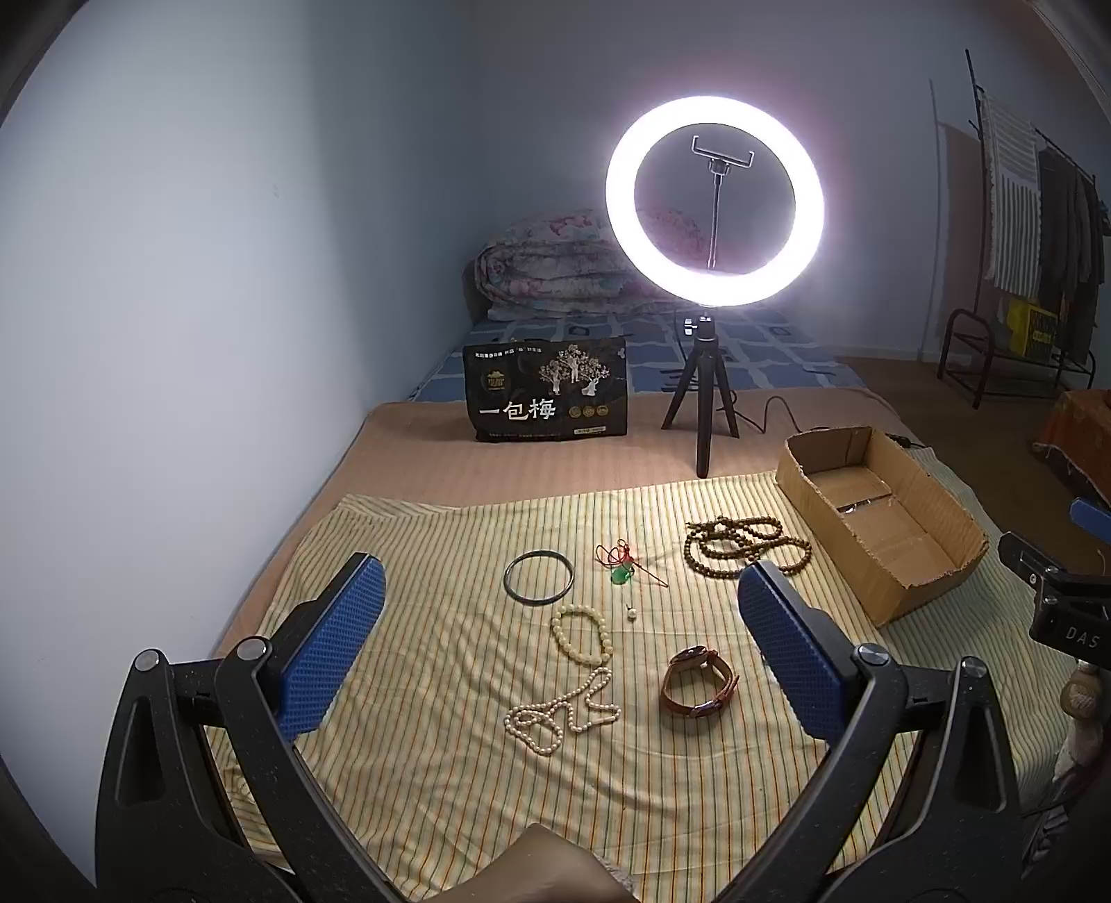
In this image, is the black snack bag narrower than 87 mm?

no

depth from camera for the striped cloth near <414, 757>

around 250 mm

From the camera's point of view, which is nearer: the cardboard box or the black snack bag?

the cardboard box

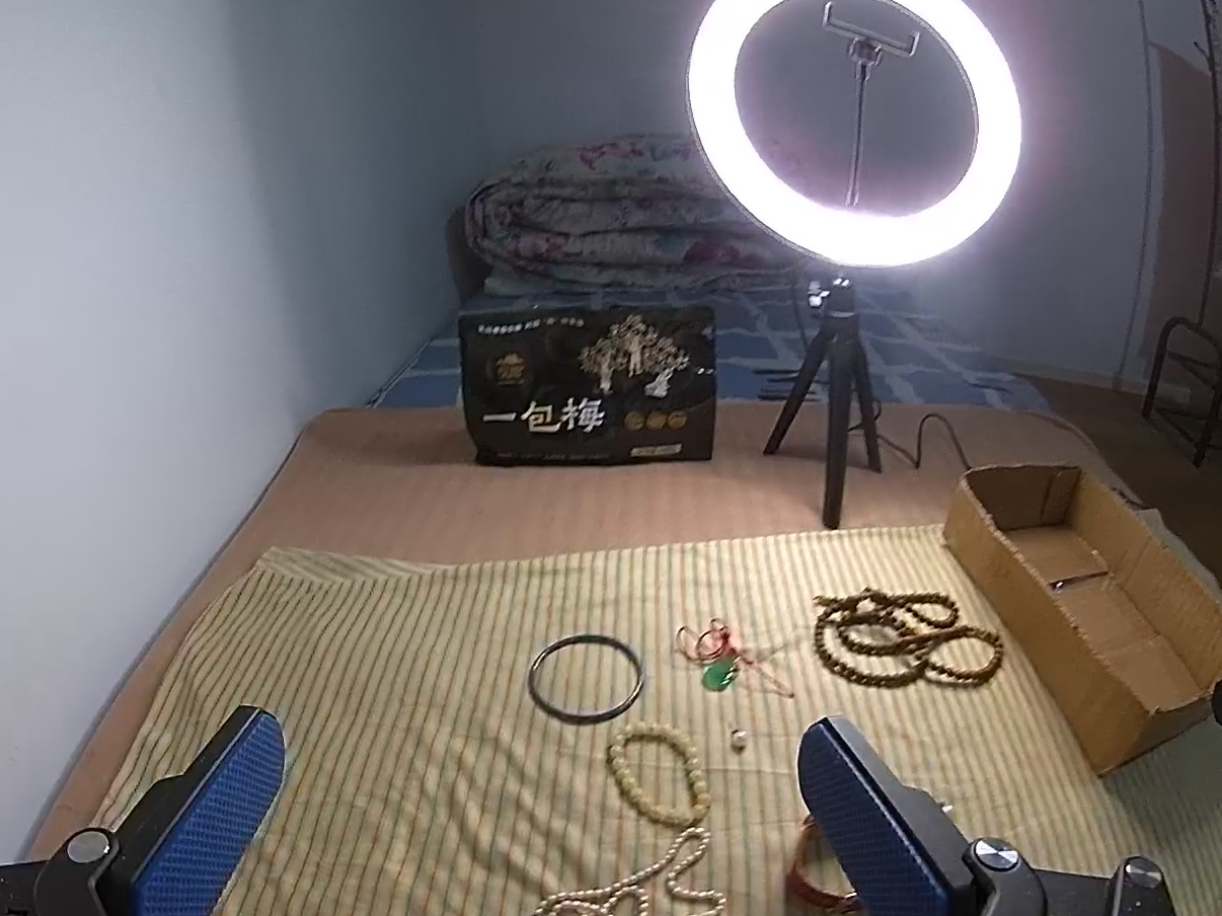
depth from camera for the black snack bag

around 551 mm

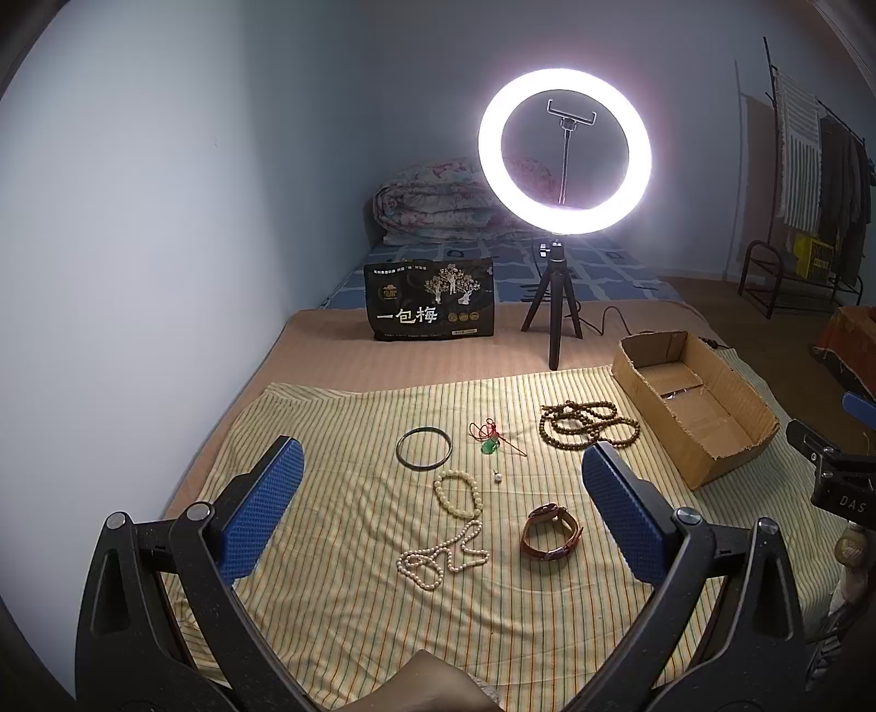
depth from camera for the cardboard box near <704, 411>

around 387 mm

